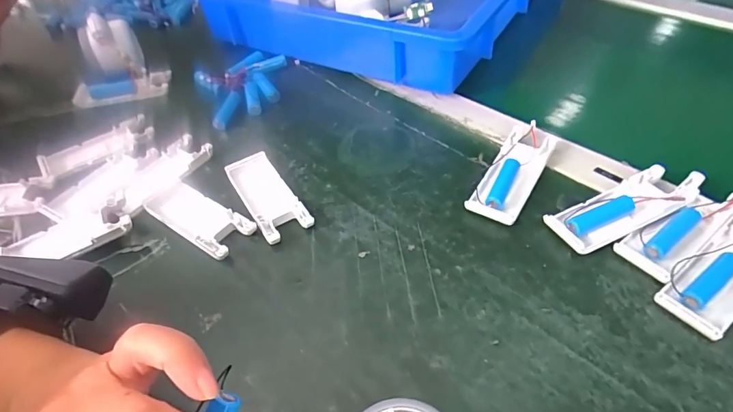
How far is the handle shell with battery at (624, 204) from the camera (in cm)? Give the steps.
Edges: (559, 237), (700, 172)
True size ≈ 11.7 cm
Size in pixels = sqrt((700 - 559)^2 + (237 - 172)^2) = 155 px
Focal length ≈ 440 px
Depth = focal length * true size / size in pixels = 440 * 11.7 / 155 = 33.2 cm
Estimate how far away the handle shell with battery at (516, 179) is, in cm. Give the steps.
Edges: (534, 120), (473, 212)
True size ≈ 9.2 cm
Size in pixels = sqrt((534 - 473)^2 + (212 - 120)^2) = 110 px
Depth = focal length * true size / size in pixels = 440 * 9.2 / 110 = 36.8 cm
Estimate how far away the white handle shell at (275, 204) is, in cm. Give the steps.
Edges: (229, 164), (278, 242)
True size ≈ 7.9 cm
Size in pixels = sqrt((278 - 229)^2 + (242 - 164)^2) = 92 px
Depth = focal length * true size / size in pixels = 440 * 7.9 / 92 = 37.8 cm
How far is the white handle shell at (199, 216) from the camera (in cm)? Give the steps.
Edges: (147, 200), (228, 254)
True size ≈ 8.1 cm
Size in pixels = sqrt((228 - 147)^2 + (254 - 200)^2) = 97 px
Depth = focal length * true size / size in pixels = 440 * 8.1 / 97 = 36.7 cm
